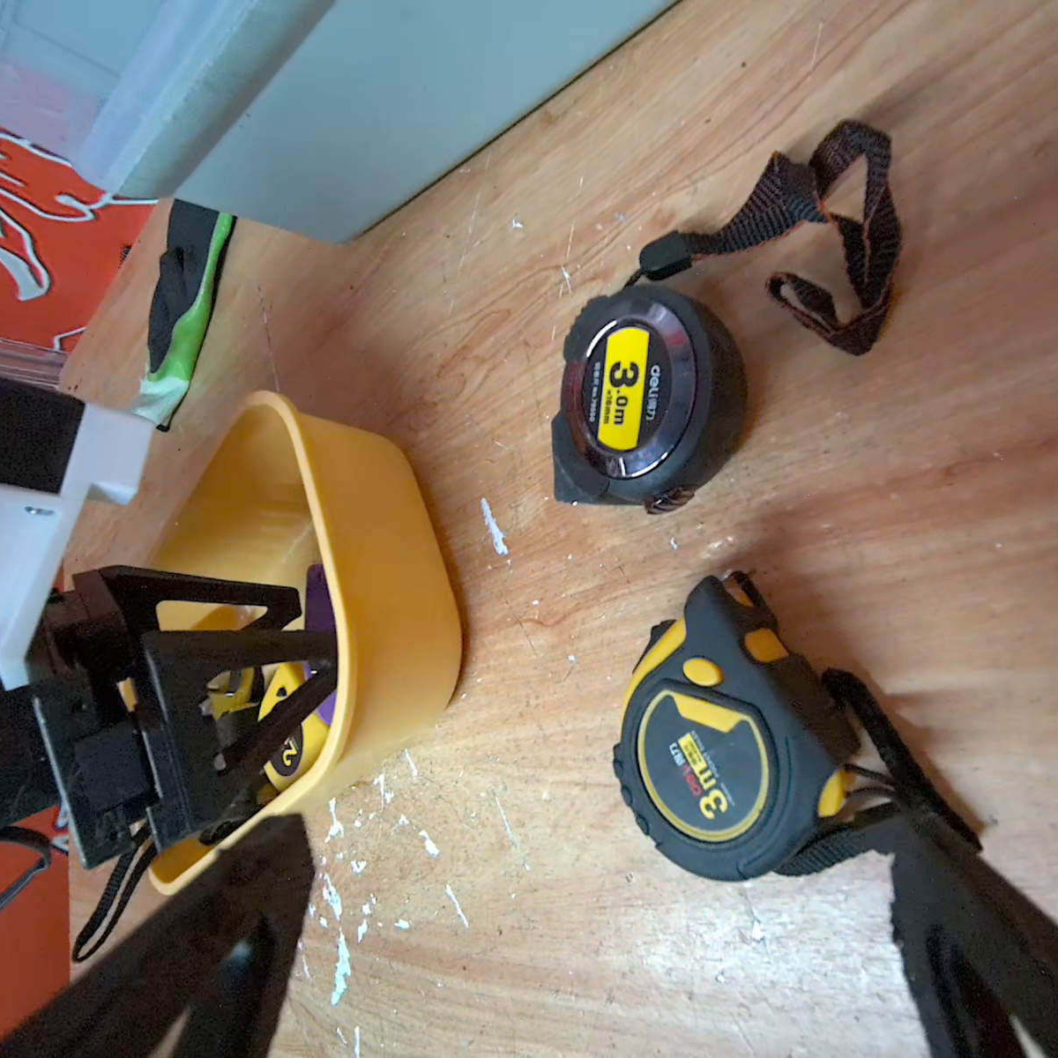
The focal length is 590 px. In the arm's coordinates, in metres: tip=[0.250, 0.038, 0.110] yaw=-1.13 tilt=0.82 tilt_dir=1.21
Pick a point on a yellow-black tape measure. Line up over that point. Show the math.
Yellow-black tape measure: pixel (724, 733)
Where the gripper would land: (766, 757)
Error right in the image ≈ -0.012 m
Error up in the image ≈ 0.003 m
Image right, in the arm's axes = (cos(yaw), sin(yaw)) = (cos(-1.13), sin(-1.13)) = (0.427, -0.904)
Image up, in the arm's axes = (-sin(yaw), cos(yaw)) = (0.904, 0.427)
Move = error right × image right + error up × image up = -0.012 × (0.427, -0.904) + 0.003 × (0.904, 0.427) = (-0.002, 0.012) m
Goal = tip + move = (0.250, 0.038) + (-0.002, 0.012) = (0.248, 0.050) m
Distance to move = √((-0.002)² + 0.012²) = 0.012 m
Lined up already (within 0.02 m)? 0.012 < 0.02, so yes
